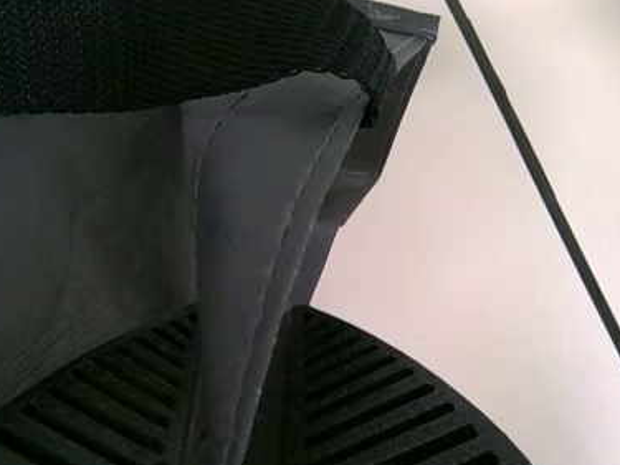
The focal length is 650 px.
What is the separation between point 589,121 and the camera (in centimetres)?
63.0

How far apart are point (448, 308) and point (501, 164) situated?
5.93 inches

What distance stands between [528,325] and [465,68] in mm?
225

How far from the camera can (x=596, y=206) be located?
1.939 ft

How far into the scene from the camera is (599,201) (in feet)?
1.957

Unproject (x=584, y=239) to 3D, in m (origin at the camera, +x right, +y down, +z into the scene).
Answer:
(0.239, 0.006, 0.567)

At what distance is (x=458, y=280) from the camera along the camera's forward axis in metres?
0.477

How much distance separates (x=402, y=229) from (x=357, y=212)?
3.8 cm

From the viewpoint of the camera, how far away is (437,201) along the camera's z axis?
493 mm

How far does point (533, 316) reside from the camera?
0.503m

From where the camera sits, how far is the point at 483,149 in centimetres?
54.0

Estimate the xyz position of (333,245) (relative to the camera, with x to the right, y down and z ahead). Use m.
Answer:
(0.015, 0.009, 0.434)

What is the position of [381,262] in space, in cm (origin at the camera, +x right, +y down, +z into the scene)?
(4.9, 2.1, 44.7)

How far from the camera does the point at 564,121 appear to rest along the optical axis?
610mm

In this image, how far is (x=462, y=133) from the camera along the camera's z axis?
0.533 metres

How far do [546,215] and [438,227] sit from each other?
124mm

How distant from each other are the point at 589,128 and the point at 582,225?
11.2 cm
